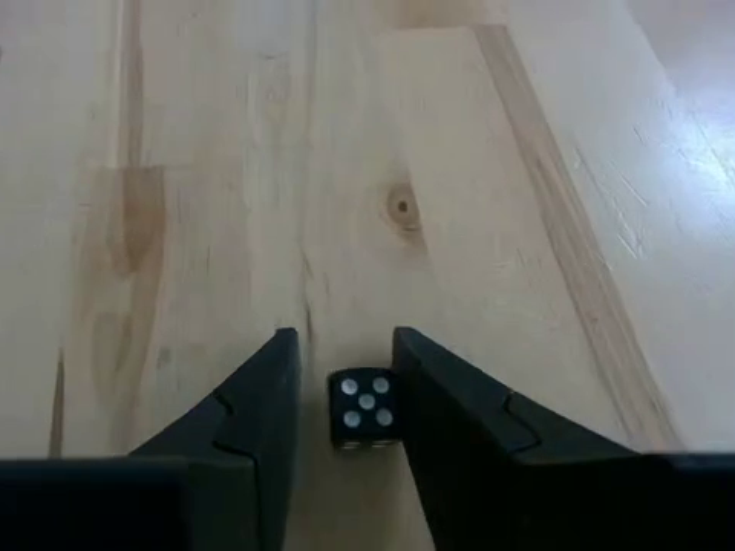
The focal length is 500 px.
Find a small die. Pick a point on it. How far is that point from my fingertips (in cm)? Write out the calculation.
Where the fingertips would meet: pixel (357, 357), depth ≈ 10.9 cm
Small die: pixel (363, 414), depth ≈ 9.8 cm
Forward = object depth - fingertip depth = 9.8 - 10.9 = -1.1 cm
Right of the fingertips ≈ 0.0 cm
Down from the fingertips ≈ 0.9 cm
Total distance = √(forward² + right² + down²) = √((-1.1)² + 0.0² + 0.9²) = 1.4 cm
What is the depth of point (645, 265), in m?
0.123
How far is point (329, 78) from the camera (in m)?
0.147
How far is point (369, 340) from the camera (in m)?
0.114
